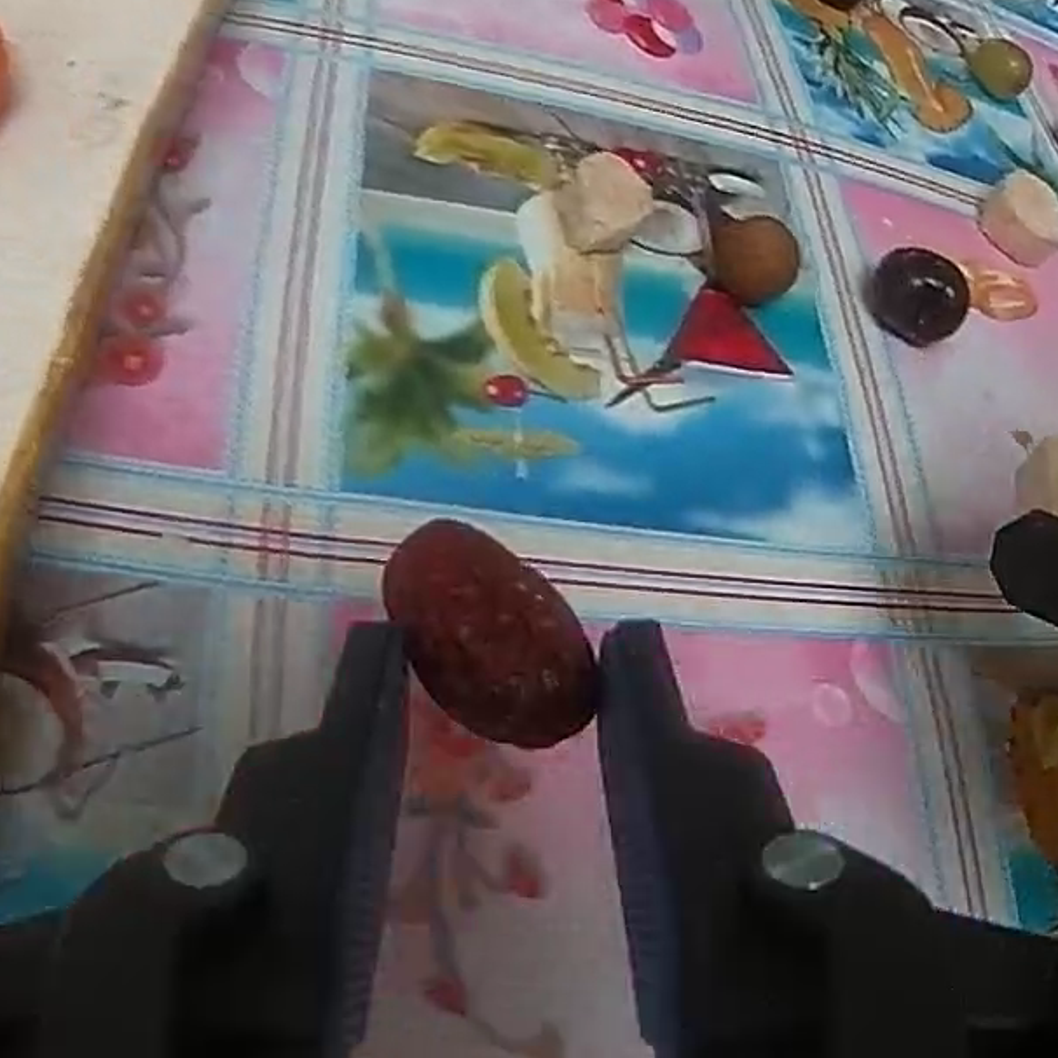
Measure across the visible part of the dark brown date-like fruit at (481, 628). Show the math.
Physical span ≈ 3.1 cm
Opposite edges: (407, 536), (569, 737)
Span in pixels = √((569 - 407)² + (737 - 536)²) = 258 px
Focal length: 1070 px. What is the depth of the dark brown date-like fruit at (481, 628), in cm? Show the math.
Distance from the camera = focal length · physical span / span in pixels = 1070 · 3.1 / 258 = 12.9 cm
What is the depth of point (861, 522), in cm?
24.0
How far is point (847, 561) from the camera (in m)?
0.232
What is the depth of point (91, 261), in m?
0.169
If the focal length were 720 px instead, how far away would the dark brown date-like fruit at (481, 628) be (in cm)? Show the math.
Distance from the camera = focal length · physical span / span in pixels = 720 · 3.1 / 258 = 8.7 cm
